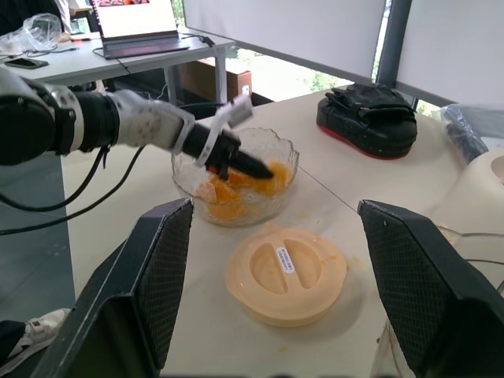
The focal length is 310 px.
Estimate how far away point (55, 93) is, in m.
0.282
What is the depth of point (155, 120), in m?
0.361
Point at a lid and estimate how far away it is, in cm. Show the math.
Pixel: (286, 273)
Opposite edges: (236, 251), (333, 300)
Apparent span = √((333 - 236)² + (300 - 251)²) = 109 px
Actual span ≈ 12.1 cm
Depth = focal length · actual span / apparent span = 310 · 12.1 / 109 = 34.4 cm
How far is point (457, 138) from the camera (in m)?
0.551
